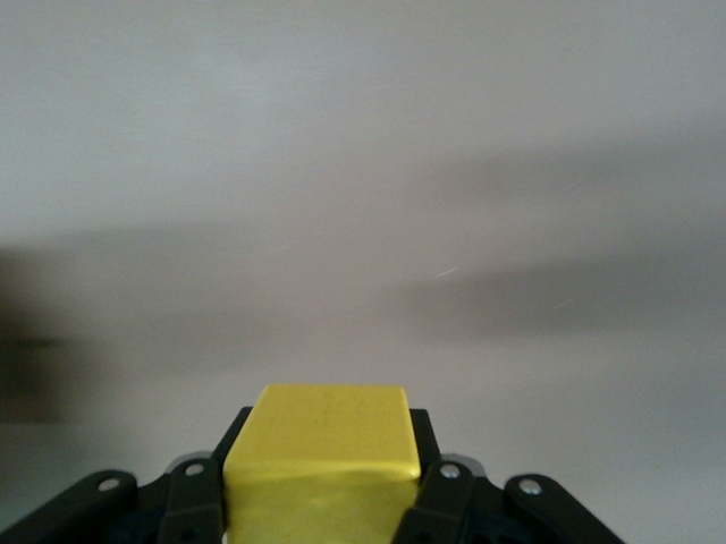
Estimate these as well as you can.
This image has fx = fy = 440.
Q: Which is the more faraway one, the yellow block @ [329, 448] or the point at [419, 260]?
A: The point at [419, 260].
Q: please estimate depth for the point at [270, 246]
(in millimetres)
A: It's about 351 millimetres away.
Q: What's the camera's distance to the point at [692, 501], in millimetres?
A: That's 390 millimetres.
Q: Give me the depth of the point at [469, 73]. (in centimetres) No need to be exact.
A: Roughly 29 centimetres.
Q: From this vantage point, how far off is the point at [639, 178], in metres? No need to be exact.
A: That's 0.30 metres.
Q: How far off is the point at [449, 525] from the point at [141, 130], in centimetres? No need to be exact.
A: Approximately 35 centimetres.
